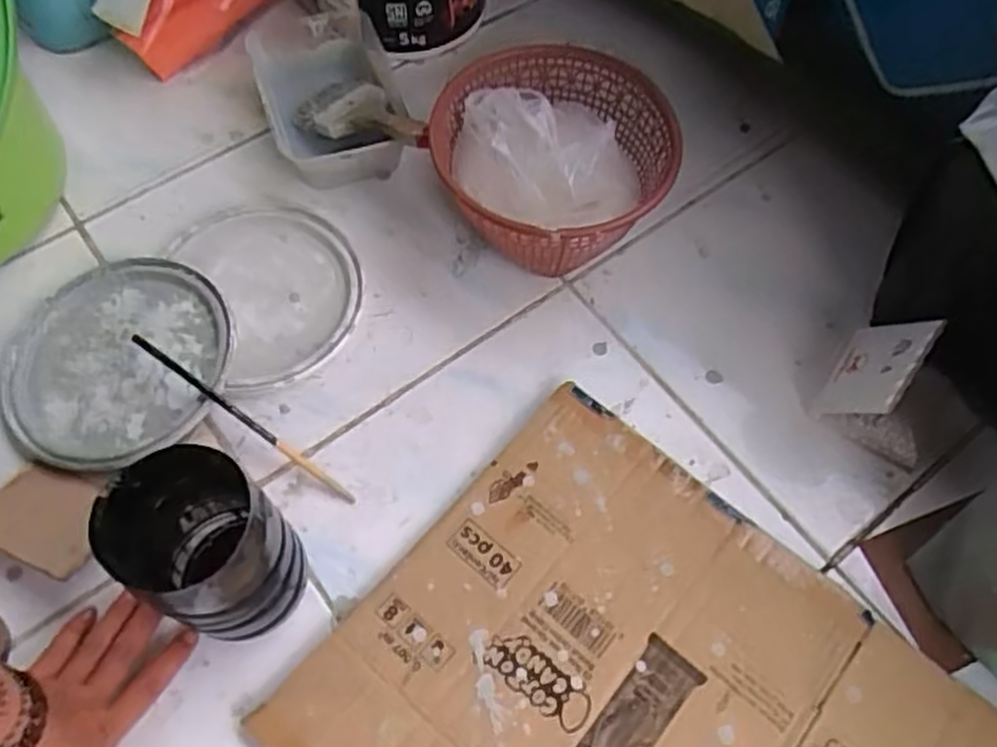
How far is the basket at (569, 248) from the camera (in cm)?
65.1
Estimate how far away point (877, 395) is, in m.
0.557
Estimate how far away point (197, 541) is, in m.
0.436
